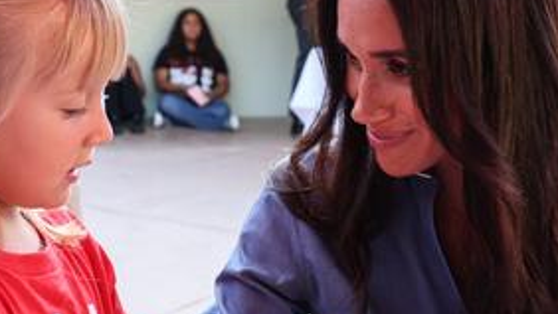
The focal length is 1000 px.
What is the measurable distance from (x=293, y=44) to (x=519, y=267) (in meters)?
7.95

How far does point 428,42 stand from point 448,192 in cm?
28

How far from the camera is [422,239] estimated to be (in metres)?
1.36

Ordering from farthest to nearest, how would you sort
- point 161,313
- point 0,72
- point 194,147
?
1. point 194,147
2. point 161,313
3. point 0,72

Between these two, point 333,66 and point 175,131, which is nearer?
point 333,66

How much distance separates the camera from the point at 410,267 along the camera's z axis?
4.42ft

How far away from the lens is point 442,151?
4.19ft

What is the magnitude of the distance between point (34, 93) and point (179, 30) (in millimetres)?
7773

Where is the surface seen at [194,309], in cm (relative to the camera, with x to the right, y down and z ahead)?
(-35, 64, 412)

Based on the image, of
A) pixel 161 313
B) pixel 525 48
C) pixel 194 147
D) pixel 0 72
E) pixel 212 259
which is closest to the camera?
pixel 0 72

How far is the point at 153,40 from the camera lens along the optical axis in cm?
881

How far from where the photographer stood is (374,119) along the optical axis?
4.09 ft

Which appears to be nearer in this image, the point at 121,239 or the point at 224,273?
the point at 224,273

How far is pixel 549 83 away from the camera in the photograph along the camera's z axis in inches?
49.5

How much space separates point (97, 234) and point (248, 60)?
4.08 m

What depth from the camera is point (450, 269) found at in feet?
4.41

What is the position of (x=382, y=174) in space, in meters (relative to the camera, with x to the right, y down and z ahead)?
(0.14, 0.02, 1.39)

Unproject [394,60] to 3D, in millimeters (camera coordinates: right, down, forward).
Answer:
(141, -118, 1227)

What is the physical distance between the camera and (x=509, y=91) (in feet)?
4.03

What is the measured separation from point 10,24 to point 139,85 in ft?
24.6

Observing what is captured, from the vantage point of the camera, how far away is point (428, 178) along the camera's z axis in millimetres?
1379

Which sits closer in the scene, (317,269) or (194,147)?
(317,269)

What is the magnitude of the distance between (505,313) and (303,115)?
507 cm
